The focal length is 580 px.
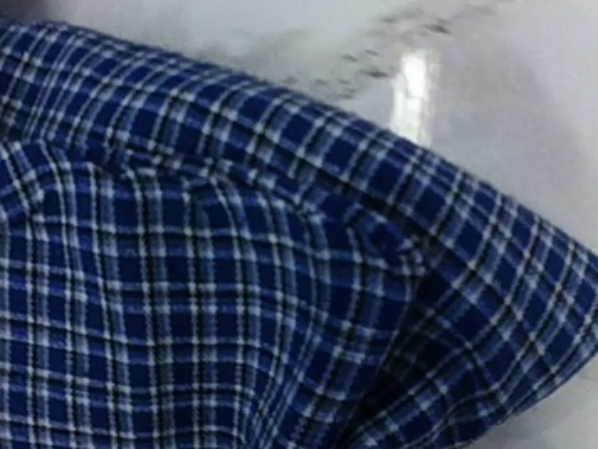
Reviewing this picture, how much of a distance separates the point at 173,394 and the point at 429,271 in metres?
0.05

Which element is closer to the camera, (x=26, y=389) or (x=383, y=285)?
(x=383, y=285)

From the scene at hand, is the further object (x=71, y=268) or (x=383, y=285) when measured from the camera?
(x=71, y=268)

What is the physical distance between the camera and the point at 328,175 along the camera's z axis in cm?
9.6

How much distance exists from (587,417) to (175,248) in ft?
0.28

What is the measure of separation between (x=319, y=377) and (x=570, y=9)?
0.08 metres

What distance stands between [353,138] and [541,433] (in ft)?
0.22

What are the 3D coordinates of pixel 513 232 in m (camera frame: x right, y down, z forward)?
(0.035, 0.002, 0.091)

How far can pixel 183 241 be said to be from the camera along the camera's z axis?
105 mm

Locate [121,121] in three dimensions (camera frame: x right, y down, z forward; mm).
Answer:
(-33, -19, 104)

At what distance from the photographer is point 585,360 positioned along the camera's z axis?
0.302 ft

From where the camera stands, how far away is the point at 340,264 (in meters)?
0.09

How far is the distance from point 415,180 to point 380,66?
2.8 cm

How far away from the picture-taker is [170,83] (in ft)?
0.34

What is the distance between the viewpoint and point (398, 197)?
0.09 m

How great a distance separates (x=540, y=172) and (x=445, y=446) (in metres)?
0.05

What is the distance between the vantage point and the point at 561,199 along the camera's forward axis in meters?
0.10

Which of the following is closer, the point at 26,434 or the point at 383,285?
the point at 383,285

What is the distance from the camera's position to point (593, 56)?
0.10 metres

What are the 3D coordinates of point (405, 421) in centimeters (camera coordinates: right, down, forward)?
(1.8, 3.3, 9.2)

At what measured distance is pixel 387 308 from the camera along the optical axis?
8.6 centimetres
